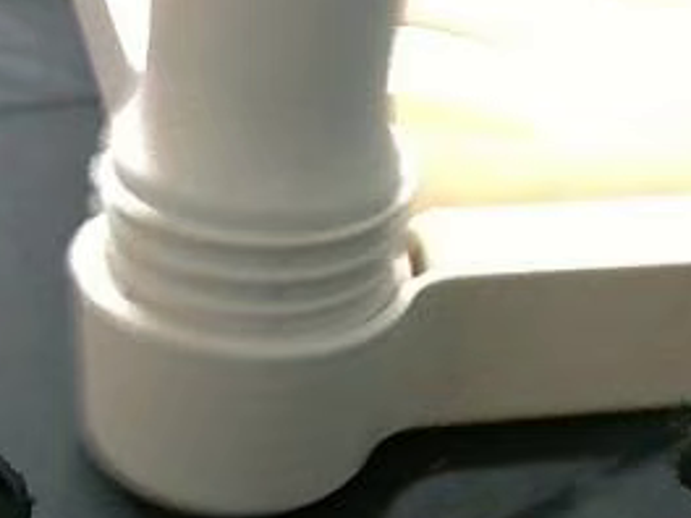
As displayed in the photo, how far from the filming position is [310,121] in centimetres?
13.9

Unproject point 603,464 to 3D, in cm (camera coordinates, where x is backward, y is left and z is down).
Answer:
(-20.3, -4.9, 3.9)

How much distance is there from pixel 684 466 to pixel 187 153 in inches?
2.86

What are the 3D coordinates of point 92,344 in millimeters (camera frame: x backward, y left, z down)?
(-158, 38, 13)

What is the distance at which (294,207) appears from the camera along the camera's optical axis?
0.467 feet

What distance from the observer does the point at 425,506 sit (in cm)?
18.6

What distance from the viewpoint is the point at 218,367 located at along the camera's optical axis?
0.490 ft

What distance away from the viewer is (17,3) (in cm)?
38.1

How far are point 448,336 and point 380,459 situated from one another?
27 mm

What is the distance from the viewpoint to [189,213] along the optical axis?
0.142 meters

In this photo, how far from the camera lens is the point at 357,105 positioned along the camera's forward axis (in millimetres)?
141

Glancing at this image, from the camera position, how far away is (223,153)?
13.9 centimetres

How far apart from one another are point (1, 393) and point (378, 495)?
73mm

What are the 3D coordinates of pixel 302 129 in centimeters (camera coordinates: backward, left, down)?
(-13.9, 0.6, -1.6)

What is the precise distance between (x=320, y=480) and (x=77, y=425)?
50mm

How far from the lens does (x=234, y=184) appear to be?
0.140 meters
